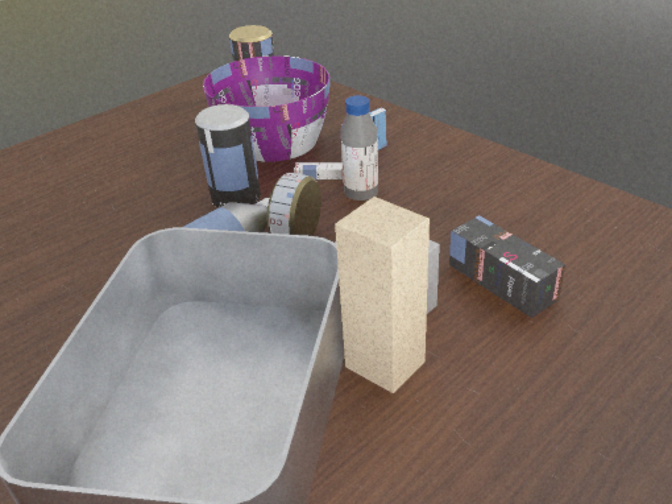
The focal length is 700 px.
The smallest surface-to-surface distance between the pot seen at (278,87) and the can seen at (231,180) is 0.05 metres.
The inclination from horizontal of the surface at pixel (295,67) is 83°.
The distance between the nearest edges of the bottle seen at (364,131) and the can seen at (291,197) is 0.07 metres.
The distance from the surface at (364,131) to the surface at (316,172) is 0.12 metres.
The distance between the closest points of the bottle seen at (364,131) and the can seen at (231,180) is 0.11 metres.
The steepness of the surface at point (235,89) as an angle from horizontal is 77°.
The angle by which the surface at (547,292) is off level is 90°.
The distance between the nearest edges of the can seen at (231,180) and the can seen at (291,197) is 0.07 metres.
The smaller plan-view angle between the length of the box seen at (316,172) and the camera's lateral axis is 4°.
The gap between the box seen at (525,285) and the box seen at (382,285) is 0.13 metres.
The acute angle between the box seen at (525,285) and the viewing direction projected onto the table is 35°.
